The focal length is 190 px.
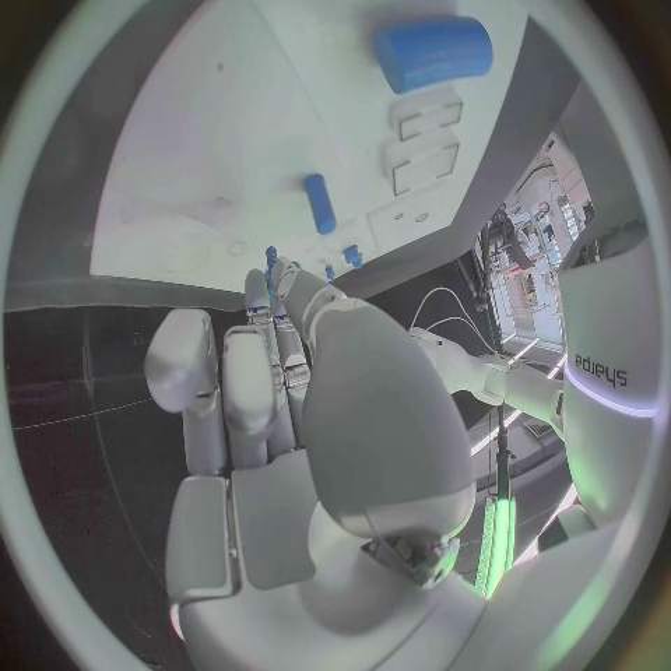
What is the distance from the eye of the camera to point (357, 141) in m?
0.117

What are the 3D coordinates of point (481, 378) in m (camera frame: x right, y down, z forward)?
(0.418, 0.095, 0.410)

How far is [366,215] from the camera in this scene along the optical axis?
217 millimetres

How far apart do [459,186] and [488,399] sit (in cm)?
47.3

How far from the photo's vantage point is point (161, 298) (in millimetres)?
206

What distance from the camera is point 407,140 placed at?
0.363ft

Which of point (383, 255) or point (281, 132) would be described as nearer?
point (281, 132)

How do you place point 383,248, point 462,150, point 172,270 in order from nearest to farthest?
1. point 462,150
2. point 172,270
3. point 383,248

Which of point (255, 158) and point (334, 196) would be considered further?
point (334, 196)

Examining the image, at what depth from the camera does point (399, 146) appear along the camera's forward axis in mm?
116

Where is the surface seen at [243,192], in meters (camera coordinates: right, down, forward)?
(-0.065, -0.087, 0.119)

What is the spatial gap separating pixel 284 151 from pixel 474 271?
2.911ft

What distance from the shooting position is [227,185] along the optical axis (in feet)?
0.347

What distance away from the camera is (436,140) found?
11.0 cm

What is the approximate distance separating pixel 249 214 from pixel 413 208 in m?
0.210

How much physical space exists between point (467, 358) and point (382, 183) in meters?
0.404

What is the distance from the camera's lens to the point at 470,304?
0.673 metres

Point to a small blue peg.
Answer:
(269, 257)
